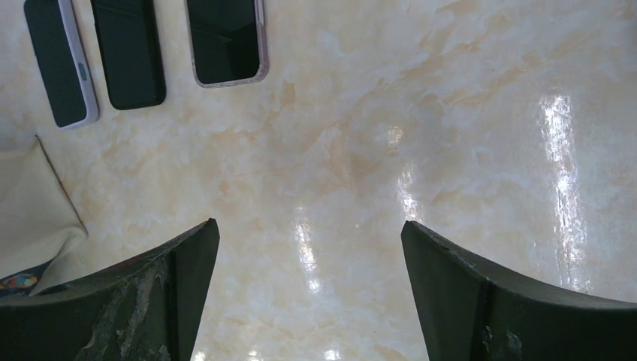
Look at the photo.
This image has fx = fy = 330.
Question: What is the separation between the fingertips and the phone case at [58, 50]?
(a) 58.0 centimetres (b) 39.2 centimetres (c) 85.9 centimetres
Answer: (b)

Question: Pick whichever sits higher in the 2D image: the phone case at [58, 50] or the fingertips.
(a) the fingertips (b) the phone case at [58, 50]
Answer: (b)

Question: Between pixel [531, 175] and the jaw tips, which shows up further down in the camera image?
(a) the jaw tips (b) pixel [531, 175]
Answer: (a)

